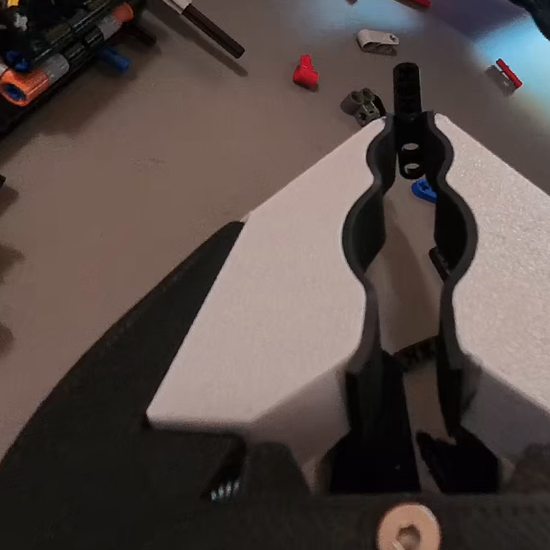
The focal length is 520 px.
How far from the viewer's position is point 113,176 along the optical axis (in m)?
0.165

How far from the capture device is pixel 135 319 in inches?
3.42

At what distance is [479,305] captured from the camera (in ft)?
0.246

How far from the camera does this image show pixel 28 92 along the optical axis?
0.480ft

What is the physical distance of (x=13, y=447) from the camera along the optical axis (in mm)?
75

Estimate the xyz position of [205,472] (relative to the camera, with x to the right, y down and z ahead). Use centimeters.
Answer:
(-0.6, 2.1, 6.7)

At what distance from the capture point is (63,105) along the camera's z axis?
0.166 metres

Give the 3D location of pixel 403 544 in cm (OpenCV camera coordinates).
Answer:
(1.4, 2.6, 5.7)

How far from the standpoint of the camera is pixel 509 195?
9.2 cm

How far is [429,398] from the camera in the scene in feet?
0.607

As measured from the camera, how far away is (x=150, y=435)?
0.073m
